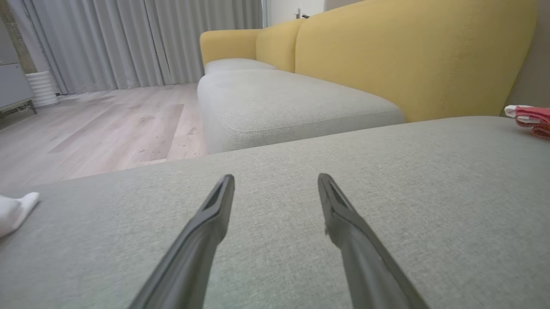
- For the log: distance between the wooden floor at x=95, y=125 and the yellow backrest at x=408, y=56? Tell me briefly.
- Around 205.8 cm.
- Given the spot at x=114, y=143 and the wooden floor at x=95, y=125, return the one farther from the camera. Answer in a sentence.
- That would be the wooden floor at x=95, y=125.
- camera to the yellow backrest at x=408, y=56 distance pls
Tell me briefly.
- Roughly 63.7 cm.
- Compare the depth of the spot at x=111, y=276 and the spot at x=145, y=159; which is closer to the camera? Answer in a sentence.
- The nearer one is the spot at x=111, y=276.
